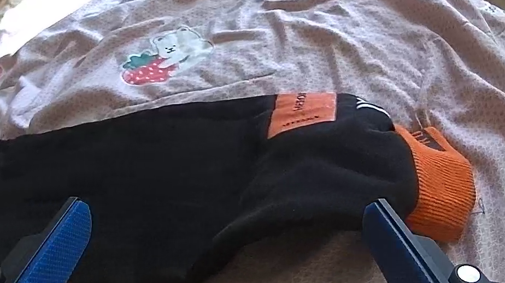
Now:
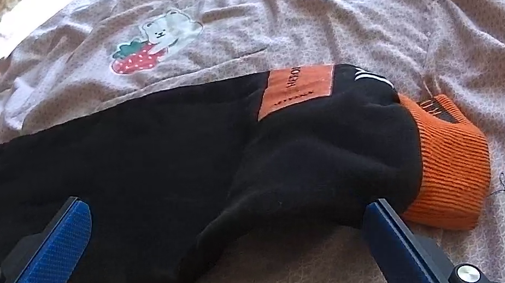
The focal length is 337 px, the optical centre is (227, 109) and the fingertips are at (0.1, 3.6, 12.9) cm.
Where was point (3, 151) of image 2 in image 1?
[8, 147]
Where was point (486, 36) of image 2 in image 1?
[475, 76]
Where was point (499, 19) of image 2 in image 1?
[488, 62]
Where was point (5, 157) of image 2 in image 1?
[10, 153]
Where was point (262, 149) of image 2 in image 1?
[273, 165]
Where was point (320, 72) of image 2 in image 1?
[325, 99]
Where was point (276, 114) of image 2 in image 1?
[285, 135]
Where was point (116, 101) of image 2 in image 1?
[128, 110]
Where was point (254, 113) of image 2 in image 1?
[263, 131]
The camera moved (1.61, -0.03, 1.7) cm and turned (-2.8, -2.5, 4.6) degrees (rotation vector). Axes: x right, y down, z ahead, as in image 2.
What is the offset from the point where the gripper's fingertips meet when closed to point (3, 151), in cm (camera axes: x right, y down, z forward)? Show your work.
Match in image 1: (8, 147)
Lens distortion: too large to triangulate
Estimated depth: about 25.9 cm
Right of the camera: about -20.7 cm
Down from the camera: about 3.8 cm
From the fingertips = (right, down, depth) - fingertips = (-20.7, 3.8, 25.9) - (0.1, 3.6, 12.9) = (-20.8, 0.2, 13.0) cm
Would the fingertips close on that exact spot? no
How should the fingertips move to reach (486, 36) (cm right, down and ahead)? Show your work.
Match in image 1: (475, 76)
Lens distortion: too large to triangulate
Estimated depth: about 15.9 cm
Right of the camera: about 16.1 cm
Down from the camera: about -4.6 cm
From the fingertips = (right, down, depth) - fingertips = (16.1, -4.6, 15.9) - (0.1, 3.6, 12.9) = (16.0, -8.2, 3.0) cm
Would the fingertips close on that exact spot? no
